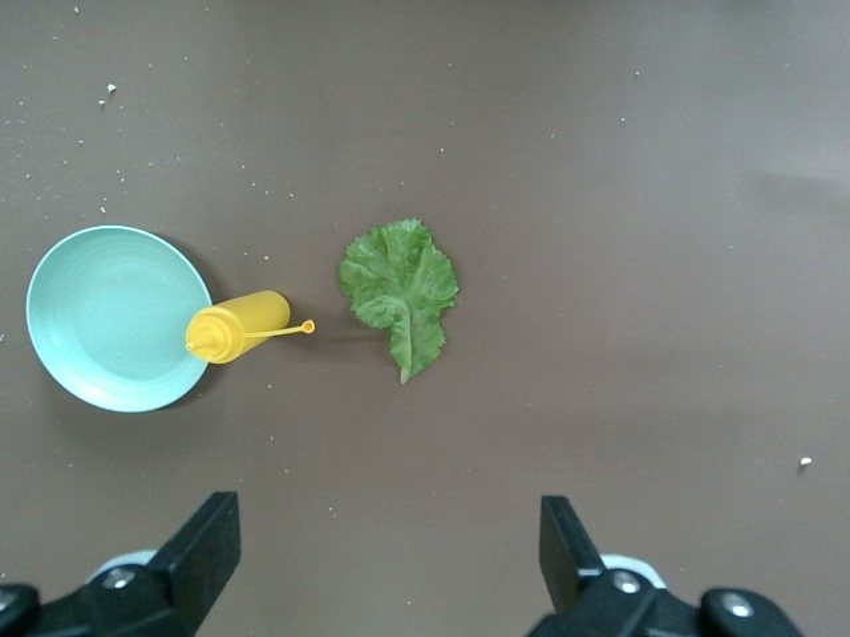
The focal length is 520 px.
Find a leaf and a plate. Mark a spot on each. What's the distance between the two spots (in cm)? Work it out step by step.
Leaf: at (400, 282), depth ≈ 53.7 cm
Plate: at (116, 295), depth ≈ 55.0 cm
Offset across the image ≈ 30.8 cm
Depth offset = 55.0 − 53.7 = 1.3 cm
Straight-line distance = √(offset across the image² + depth offset²) = √(30.8² + 1.3²) = 30.8 cm
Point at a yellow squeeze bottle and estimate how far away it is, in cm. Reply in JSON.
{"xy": [229, 328], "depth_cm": 40.8}
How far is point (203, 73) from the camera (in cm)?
51.5
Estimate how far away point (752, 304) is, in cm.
54.9
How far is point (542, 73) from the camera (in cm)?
51.3
